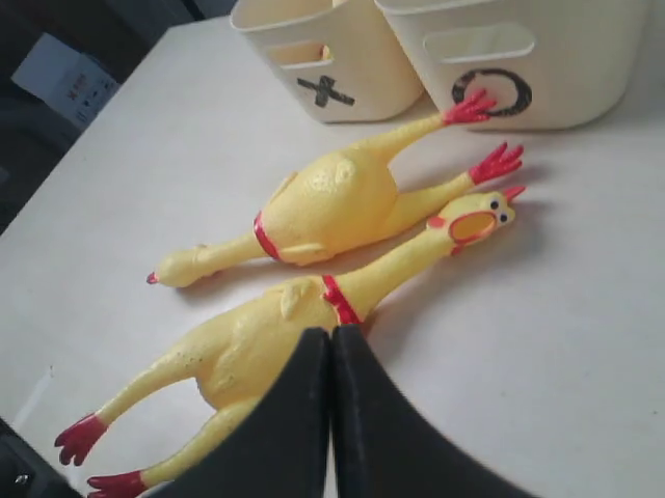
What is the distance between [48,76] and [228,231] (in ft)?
4.254

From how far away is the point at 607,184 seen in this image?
36.9 centimetres

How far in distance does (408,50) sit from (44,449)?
50.4 cm

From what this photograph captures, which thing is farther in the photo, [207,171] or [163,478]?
[207,171]

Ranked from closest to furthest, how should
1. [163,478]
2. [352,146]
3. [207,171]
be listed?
[163,478] < [352,146] < [207,171]

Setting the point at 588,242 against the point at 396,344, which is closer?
the point at 588,242

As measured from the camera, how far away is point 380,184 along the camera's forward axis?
40.3cm

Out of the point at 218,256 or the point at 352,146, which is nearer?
the point at 352,146

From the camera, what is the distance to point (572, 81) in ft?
1.205

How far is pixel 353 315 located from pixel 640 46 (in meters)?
0.328

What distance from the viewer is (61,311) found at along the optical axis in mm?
632

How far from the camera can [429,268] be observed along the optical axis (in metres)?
0.403

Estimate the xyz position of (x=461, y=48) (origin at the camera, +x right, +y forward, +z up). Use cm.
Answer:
(9.6, 37.7, 13.2)

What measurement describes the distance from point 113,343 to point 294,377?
513 mm

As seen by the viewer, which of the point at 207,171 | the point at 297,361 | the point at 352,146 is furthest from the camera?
the point at 207,171

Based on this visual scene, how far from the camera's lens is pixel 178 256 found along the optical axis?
50.0cm

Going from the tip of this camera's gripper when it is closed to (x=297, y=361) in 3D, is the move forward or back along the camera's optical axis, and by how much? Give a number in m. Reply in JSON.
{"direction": "back", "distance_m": 0.022}

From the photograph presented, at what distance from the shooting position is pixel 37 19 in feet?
5.090

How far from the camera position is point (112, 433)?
0.475m

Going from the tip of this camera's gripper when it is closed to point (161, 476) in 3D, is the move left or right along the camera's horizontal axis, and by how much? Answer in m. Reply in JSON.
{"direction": "left", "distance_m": 0.112}

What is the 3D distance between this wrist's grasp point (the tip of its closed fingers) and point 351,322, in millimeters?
241

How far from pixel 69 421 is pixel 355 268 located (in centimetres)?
33.0

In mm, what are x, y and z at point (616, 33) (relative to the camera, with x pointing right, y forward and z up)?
(196, 355, 133)

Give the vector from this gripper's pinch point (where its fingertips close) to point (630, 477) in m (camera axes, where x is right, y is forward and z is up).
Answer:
(0.156, 0.148, -0.099)

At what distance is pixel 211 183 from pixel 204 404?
282 mm

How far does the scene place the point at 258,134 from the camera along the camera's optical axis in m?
0.639

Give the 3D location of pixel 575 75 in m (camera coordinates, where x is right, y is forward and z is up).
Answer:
(0.172, 0.363, 0.107)
